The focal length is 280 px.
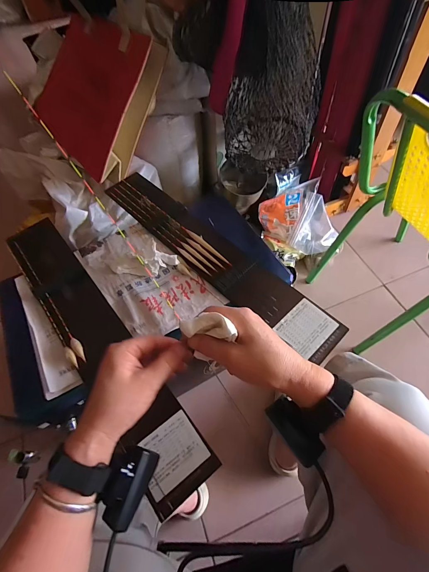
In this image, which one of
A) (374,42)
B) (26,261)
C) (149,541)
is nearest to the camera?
(149,541)

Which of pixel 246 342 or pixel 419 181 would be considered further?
pixel 419 181

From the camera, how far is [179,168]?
979 mm

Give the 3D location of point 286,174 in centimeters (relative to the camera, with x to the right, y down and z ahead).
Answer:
(24.7, -38.2, 96.6)

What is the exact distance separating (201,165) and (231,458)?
1.057 meters

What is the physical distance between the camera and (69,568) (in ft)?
0.802

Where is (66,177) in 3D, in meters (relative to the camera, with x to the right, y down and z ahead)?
(-0.472, -0.345, 0.902)

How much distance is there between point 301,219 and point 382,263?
13.74 inches

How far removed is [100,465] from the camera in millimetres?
268

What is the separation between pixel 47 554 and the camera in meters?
0.237

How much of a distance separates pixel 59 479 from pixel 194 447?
0.197m

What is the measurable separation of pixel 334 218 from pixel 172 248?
801 mm

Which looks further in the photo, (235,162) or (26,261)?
(235,162)

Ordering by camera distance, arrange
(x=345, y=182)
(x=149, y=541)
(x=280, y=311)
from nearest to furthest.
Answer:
(x=149, y=541)
(x=280, y=311)
(x=345, y=182)

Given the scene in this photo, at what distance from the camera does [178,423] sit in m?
0.416

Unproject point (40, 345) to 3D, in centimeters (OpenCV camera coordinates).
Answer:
(-30.2, 10.3, 49.1)

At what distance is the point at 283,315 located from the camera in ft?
1.643

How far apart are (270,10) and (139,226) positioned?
1.678 feet

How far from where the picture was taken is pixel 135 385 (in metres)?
0.287

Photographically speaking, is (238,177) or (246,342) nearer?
(246,342)

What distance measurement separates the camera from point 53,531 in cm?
24.4

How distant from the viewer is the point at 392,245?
1.041 meters

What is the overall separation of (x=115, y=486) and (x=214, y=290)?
335 mm
